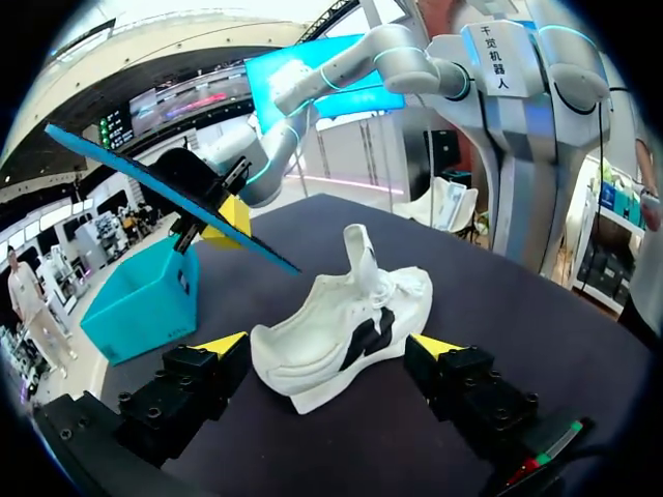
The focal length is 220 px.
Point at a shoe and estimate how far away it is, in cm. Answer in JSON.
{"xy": [355, 320], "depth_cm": 22.4}
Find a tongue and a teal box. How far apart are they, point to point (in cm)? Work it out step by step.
Tongue: at (357, 242), depth ≈ 25.2 cm
Teal box: at (155, 284), depth ≈ 30.6 cm
Offset across the image ≈ 35.7 cm
Depth offset = 30.6 − 25.2 = 5.4 cm
Total distance = √(offset across the image² + depth offset²) = √(35.7² + 5.4²) = 36.1 cm
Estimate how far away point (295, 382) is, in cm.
19.9
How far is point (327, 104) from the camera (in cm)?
122.4
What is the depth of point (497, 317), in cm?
26.8
